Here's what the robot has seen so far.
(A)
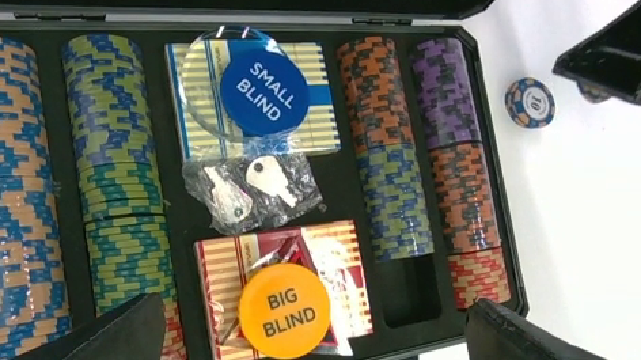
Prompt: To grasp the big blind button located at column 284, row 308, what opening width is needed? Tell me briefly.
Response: My estimate is 4.8 cm.

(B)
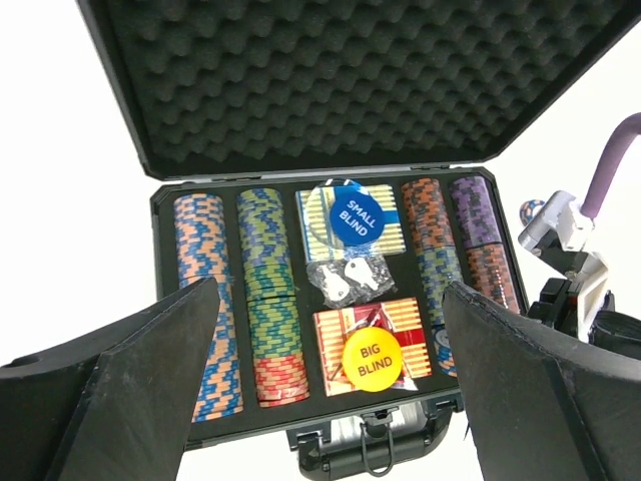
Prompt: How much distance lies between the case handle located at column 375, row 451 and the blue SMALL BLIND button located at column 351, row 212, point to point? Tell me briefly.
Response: It comes to 20.7 cm.

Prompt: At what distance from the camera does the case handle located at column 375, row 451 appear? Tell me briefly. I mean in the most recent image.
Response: The depth is 33.4 cm.

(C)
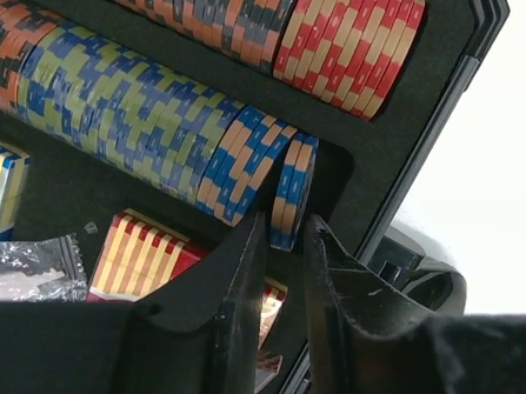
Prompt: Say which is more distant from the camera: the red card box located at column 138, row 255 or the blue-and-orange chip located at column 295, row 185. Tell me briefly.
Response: The red card box, by depth.

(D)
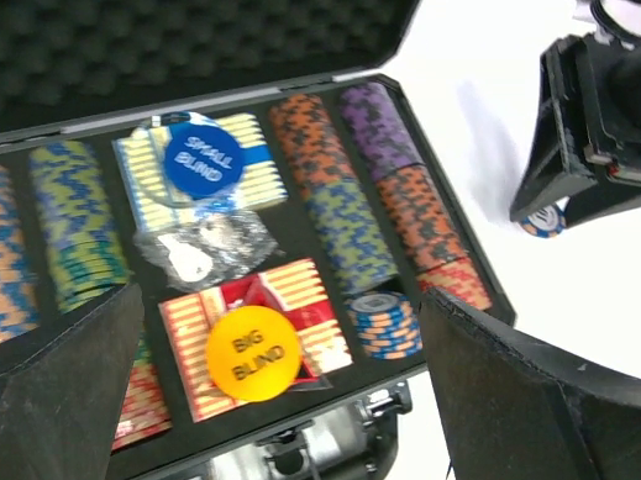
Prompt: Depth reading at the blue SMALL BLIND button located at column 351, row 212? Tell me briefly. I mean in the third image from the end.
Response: Roughly 33.4 cm.

